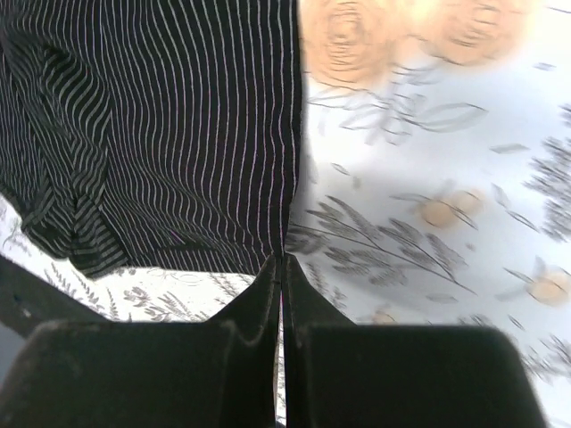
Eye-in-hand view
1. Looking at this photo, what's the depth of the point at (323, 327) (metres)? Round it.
The depth is 0.03 metres.
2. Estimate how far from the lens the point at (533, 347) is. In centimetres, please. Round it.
Close to 14 centimetres.
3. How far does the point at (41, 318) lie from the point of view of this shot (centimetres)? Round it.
About 36 centimetres from the camera.
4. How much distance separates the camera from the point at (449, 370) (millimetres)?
31 millimetres.
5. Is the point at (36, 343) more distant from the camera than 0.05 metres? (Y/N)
N
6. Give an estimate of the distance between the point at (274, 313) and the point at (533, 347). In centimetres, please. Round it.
Roughly 12 centimetres in a straight line.
